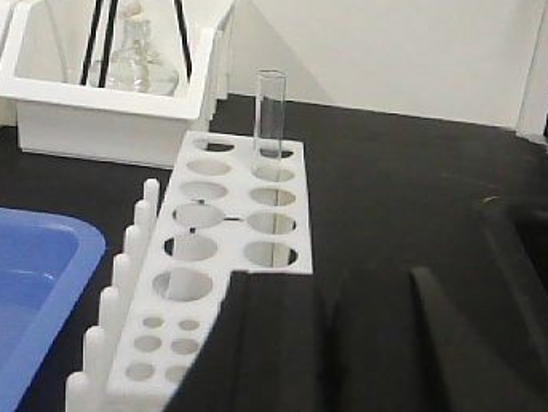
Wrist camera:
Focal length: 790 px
distance from camera to the point at <484, 173> (inches)? Round it. Number only.
=> 28
How much is the distance from the point at <424, 48> to the point at <23, 179> (inches)? Round it. Number only.
=> 16
Please report the distance between the lens and the point at <539, 293>. (Unit: inches) Round it. Number only.
=> 21
the camera and the point at <534, 320> less than 11 inches apart? Write 1 for yes and 0 for no.
=> 0
What is the depth value of the point at <424, 48> (inches)? Round it. Number only.
=> 31
The point at <384, 289> — depth (inches)? Round it. Number only.
=> 4
Who's closer to the camera, the point at <513, 5> or the point at <23, 179>?
=> point at <23, 179>
